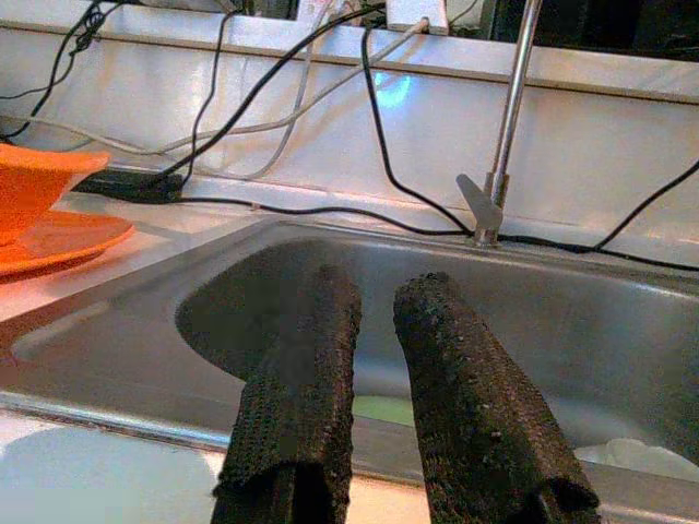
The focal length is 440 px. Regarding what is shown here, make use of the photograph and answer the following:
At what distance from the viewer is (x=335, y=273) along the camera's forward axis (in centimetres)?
10.4

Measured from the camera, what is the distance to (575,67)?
49.5 cm

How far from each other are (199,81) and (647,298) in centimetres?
58.7

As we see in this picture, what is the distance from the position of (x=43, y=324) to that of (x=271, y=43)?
45.7 centimetres

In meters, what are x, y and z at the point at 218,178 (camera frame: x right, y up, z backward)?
(-0.177, 0.109, -0.589)

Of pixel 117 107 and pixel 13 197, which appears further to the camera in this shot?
pixel 117 107

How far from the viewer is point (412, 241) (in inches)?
19.53

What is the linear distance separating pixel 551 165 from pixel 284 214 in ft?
1.13

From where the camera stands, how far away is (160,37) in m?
0.55

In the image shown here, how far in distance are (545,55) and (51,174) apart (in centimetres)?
50.3

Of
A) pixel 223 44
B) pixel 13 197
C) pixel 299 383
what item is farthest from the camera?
pixel 223 44

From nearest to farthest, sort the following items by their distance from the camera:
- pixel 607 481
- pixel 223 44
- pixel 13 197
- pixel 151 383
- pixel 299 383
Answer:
pixel 299 383, pixel 607 481, pixel 151 383, pixel 13 197, pixel 223 44

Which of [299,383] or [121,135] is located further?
[121,135]

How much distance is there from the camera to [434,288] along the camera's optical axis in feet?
0.30

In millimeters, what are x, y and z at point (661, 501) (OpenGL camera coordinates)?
(86, -67, -119)

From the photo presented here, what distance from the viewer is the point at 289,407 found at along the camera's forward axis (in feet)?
0.20

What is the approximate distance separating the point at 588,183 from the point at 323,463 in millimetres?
590

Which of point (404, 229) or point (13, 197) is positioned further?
point (404, 229)

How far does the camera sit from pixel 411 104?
545mm

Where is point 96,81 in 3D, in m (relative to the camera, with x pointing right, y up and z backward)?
(-0.341, 0.240, -0.583)

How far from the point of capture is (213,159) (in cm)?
58.3

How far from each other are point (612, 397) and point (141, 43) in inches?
28.08

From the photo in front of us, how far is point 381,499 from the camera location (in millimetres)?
105
